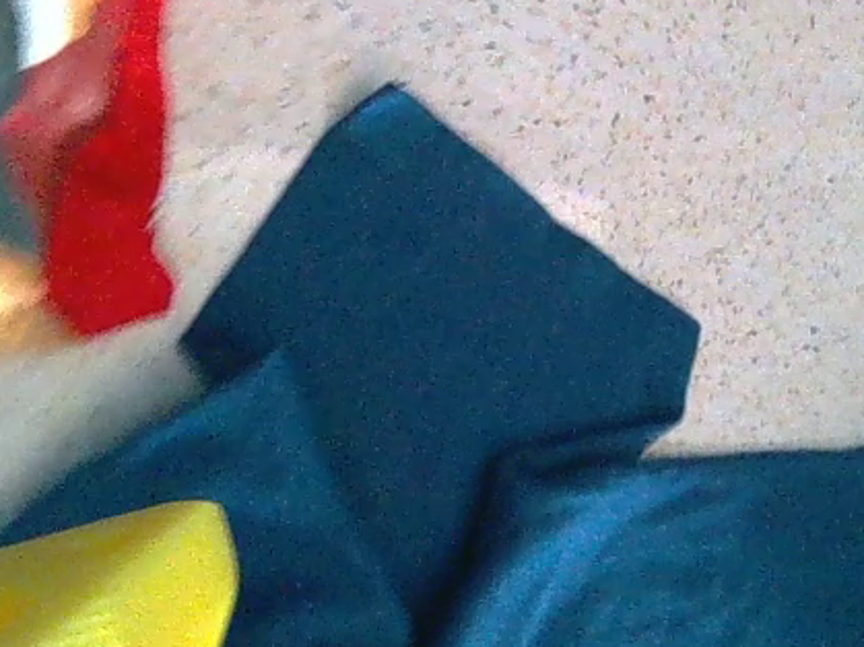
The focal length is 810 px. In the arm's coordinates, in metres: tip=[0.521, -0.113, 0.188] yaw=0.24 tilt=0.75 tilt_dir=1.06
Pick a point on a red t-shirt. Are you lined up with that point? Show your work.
Red t-shirt: at (100, 71)
Going straight down, the gripper lands at: (263, 400)
Gap right in the picture ~ -0.043 m
Gap up in the picture ~ 0.084 m
Picture right, in the arm's axes = (cos(yaw), sin(yaw)) = (cos(0.24), sin(0.24)) = (0.971, 0.238)
Picture up, in the arm's axes = (-sin(yaw), cos(yaw)) = (-0.238, 0.971)
Move = gap right * picture right + gap up * picture up = -0.043 * (0.971, 0.238) + 0.084 * (-0.238, 0.971) = (-0.062, 0.071) m
Goal = tip + move = (0.521, -0.113) + (-0.062, 0.071) = (0.459, -0.042) m
Length of the move = sqrt((-0.062)**2 + 0.071**2) = 0.094 m
Lined up (within 0.02 m)? 0.094 >= 0.02, so no
